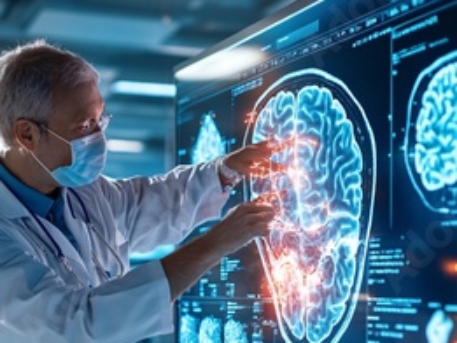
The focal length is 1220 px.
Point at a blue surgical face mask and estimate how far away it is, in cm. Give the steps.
Position in the image: (83, 160)
Edges: (63, 186), (104, 132)
Span in pixels = √((104 − 63)² + (186 − 132)²) = 68 px
Actual span ≈ 11.6 cm
Distance = focal length × actual span ÷ span in pixels = 1220 × 11.6 ÷ 68 = 208.1 cm
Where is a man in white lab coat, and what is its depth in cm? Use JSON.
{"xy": [65, 279], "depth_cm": 206.0}
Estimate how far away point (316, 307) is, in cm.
184.6
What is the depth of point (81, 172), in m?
2.11
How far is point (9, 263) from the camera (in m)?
1.94
